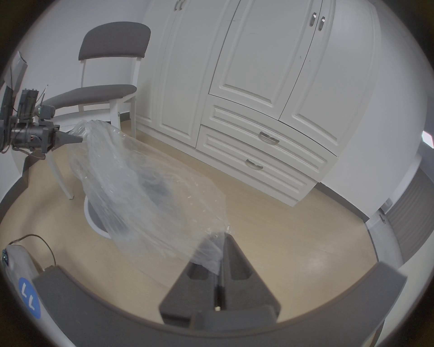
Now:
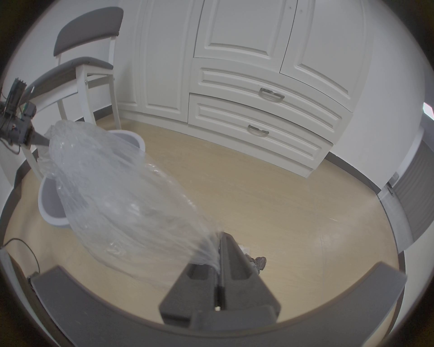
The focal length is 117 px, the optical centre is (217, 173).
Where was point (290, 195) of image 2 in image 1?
[274, 222]
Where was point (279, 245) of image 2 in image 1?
[258, 261]
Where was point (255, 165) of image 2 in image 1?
[248, 193]
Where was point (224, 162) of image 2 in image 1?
[222, 187]
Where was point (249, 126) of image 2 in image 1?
[247, 160]
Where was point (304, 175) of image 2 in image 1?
[290, 204]
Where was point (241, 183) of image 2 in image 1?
[234, 208]
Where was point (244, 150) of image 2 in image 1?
[240, 178]
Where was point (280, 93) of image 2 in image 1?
[275, 138]
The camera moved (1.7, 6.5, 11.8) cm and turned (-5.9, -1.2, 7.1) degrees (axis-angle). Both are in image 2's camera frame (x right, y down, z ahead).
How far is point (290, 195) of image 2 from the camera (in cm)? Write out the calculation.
Match in image 1: (274, 222)
Lens distortion: too large to triangulate
Depth by eye ~ 49.1 cm
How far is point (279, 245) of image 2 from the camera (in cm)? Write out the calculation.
Match in image 1: (258, 261)
Lens distortion: too large to triangulate
Depth by eye ~ 31.8 cm
